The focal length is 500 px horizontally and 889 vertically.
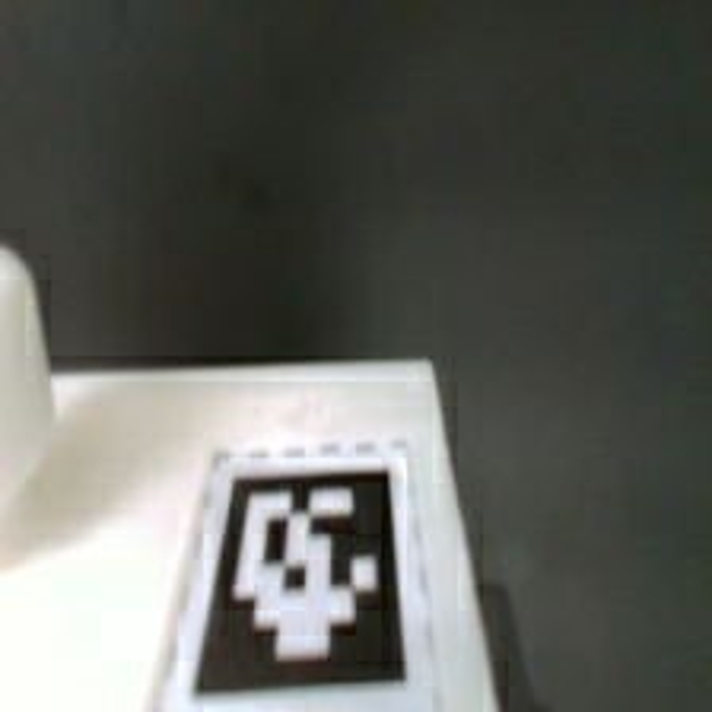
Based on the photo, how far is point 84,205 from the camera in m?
0.130

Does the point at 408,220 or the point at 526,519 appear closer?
the point at 408,220

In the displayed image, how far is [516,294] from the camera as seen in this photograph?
0.466 ft

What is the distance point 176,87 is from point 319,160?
0.120 ft

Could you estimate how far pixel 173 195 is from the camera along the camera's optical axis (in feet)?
0.430

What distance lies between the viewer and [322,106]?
12.8 centimetres

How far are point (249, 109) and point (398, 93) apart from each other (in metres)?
0.038

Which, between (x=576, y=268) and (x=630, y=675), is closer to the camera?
(x=576, y=268)

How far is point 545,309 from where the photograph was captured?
0.144m

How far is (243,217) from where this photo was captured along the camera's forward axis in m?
0.133

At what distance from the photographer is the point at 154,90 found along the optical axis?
0.410 feet

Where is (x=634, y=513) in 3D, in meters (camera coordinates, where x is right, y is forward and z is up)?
(0.087, 0.161, -0.029)

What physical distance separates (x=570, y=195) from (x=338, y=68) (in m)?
0.065

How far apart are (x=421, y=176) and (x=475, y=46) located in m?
0.022

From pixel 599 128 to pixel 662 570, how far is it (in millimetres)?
89

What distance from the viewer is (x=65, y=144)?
5.00 inches

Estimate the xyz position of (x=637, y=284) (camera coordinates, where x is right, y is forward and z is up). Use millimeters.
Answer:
(79, 144, 11)

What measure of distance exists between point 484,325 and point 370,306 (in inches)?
1.30

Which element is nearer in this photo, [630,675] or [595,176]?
[595,176]

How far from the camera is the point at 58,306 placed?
5.35 inches

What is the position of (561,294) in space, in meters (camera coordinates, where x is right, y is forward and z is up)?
(0.057, 0.143, 0.009)
